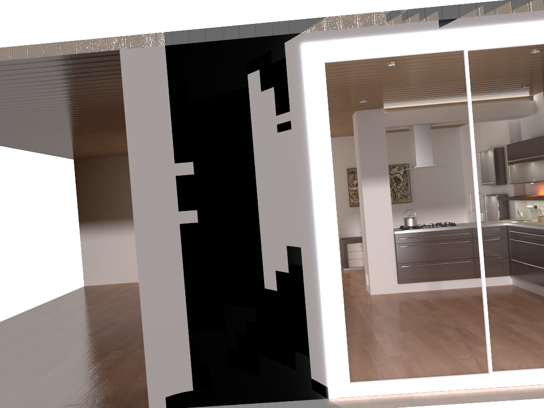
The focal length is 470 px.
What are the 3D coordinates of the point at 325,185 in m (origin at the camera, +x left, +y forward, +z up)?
(-0.39, 3.48, 0.14)

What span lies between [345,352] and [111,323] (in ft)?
13.3

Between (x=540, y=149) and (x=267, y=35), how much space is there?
4461 millimetres

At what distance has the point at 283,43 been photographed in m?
3.46

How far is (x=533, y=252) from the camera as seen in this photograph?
19.8 ft

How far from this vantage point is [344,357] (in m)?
3.50

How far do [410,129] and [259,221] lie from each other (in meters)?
4.40

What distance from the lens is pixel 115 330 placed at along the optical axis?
600cm

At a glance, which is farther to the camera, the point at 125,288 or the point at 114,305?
the point at 125,288

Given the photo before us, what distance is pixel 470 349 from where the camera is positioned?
427 cm

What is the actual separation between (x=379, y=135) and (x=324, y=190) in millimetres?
3690

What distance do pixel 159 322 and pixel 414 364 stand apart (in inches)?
85.3

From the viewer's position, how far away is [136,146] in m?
3.51

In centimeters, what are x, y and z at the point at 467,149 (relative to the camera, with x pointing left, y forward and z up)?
(-390, 939, 109)

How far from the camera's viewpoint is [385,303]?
6288 mm

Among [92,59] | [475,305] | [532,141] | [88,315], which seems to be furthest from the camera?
[88,315]

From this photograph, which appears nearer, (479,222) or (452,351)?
(479,222)

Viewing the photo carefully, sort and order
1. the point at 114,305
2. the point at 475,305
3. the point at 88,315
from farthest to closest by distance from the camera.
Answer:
1. the point at 114,305
2. the point at 88,315
3. the point at 475,305

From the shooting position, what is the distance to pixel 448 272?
6.77 meters

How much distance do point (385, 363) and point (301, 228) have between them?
1.57 metres

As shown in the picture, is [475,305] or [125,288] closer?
[475,305]

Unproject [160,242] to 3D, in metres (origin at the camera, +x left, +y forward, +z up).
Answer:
(0.83, 3.51, -0.29)

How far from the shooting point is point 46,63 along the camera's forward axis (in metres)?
3.68
